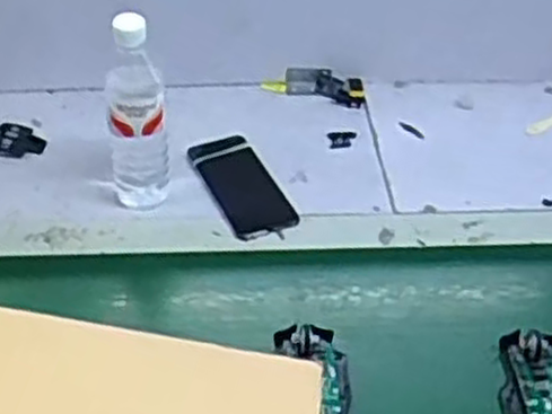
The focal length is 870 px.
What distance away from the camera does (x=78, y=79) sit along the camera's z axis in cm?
121.5

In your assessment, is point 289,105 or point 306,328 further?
point 289,105

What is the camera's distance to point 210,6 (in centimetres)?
110.3

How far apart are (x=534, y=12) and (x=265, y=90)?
1.143ft

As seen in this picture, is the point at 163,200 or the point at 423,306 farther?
the point at 163,200

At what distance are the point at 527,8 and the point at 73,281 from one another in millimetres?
645

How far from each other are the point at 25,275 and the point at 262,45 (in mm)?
445

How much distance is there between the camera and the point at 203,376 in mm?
547

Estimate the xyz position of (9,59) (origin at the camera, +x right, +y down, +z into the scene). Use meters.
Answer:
(-0.370, -0.205, 1.185)

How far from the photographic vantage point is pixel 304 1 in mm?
1067

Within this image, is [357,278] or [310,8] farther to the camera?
[310,8]

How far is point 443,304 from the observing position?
2.836 ft

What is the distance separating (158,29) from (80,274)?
1.331 feet

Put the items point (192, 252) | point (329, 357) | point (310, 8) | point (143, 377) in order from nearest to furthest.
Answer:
1. point (143, 377)
2. point (329, 357)
3. point (192, 252)
4. point (310, 8)

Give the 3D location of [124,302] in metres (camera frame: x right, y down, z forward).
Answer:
(-0.148, 0.094, 0.848)

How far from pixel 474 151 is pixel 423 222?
0.430 feet

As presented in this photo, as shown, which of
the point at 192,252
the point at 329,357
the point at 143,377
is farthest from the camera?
the point at 192,252

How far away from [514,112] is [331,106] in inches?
8.78

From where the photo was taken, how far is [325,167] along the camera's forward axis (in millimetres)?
1004

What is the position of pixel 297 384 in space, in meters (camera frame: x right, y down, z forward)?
(0.013, 0.110, 0.546)

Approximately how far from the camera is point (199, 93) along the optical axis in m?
1.10

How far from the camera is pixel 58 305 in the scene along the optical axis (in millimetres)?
845

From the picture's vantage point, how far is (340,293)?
863 millimetres
